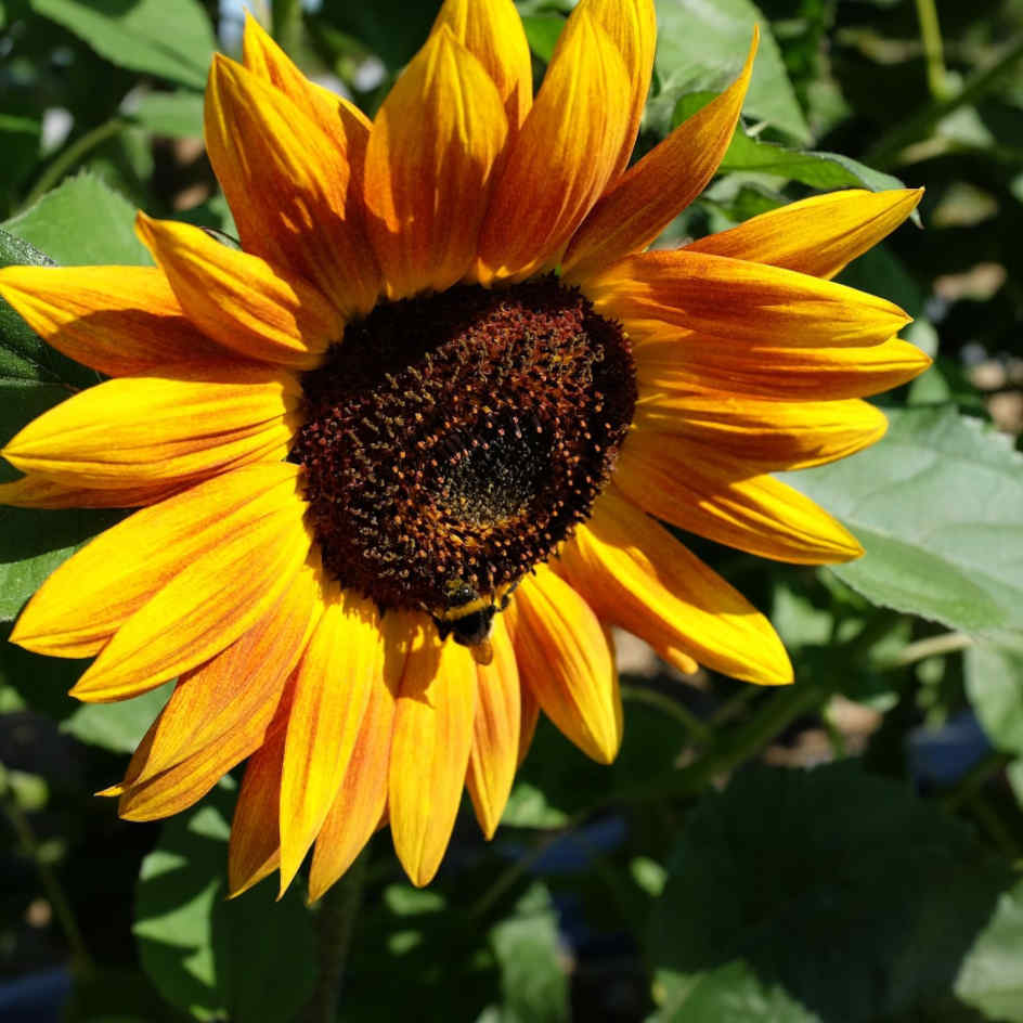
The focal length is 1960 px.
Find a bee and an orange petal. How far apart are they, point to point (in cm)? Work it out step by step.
Bee: at (469, 618), depth ≈ 37.3 cm
Orange petal: at (740, 301), depth ≈ 34.4 cm
Difference across the image ≈ 7.5 cm
Depth difference = 37.3 - 34.4 = 2.9 cm
Total distance = √(difference across the image² + depth difference²) = √(7.5² + 2.9²) = 8.0 cm
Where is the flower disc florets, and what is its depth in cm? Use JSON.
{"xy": [461, 438], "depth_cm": 37.4}
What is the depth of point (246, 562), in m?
0.34
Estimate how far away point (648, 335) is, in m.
0.37
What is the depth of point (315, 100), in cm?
31.5
